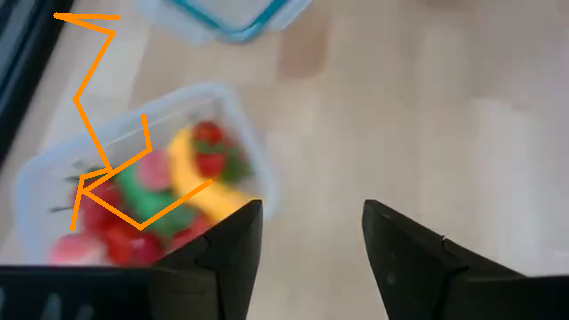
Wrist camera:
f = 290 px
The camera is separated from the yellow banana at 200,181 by 21.9 cm.
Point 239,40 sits 29.5 cm from the camera.
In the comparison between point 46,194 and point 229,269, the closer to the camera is point 229,269.
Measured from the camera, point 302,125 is 26.7 cm away.
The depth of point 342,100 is 27.3 cm.
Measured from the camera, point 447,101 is 26.9 cm away.
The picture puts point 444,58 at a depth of 28.2 cm.
